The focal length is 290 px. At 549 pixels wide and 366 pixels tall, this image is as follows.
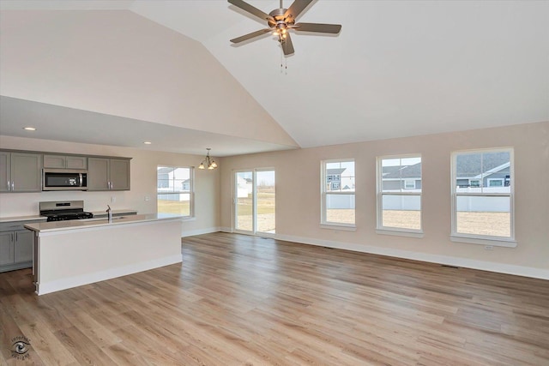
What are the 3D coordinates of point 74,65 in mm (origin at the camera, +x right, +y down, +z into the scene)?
(-2307, -1353, 3361)

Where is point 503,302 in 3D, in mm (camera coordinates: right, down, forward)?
(2796, 1453, 3557)

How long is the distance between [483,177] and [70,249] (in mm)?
6617

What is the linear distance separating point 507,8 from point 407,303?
340 centimetres

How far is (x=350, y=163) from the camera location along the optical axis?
259 inches

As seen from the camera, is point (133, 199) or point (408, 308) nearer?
point (408, 308)

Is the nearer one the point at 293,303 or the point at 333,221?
the point at 293,303

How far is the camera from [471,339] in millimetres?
2709

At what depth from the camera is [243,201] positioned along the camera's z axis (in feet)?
28.6

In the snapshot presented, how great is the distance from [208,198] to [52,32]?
608cm

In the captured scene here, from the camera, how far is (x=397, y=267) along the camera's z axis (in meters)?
5.09

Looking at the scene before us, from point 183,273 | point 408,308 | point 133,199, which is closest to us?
point 408,308

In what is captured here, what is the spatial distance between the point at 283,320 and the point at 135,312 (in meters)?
1.69

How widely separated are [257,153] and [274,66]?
360 centimetres

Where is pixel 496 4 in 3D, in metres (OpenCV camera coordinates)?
(2.29, -1.84, 3.01)

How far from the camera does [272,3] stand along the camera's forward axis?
3.60 meters

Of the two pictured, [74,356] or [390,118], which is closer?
[74,356]

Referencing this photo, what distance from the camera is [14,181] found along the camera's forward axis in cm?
516

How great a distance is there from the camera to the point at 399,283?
424 centimetres

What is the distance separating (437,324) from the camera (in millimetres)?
2996

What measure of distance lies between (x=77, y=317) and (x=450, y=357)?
372cm

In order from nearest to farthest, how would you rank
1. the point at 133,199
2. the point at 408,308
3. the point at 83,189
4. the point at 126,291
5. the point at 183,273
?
the point at 408,308, the point at 126,291, the point at 183,273, the point at 83,189, the point at 133,199

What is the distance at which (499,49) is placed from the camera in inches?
136
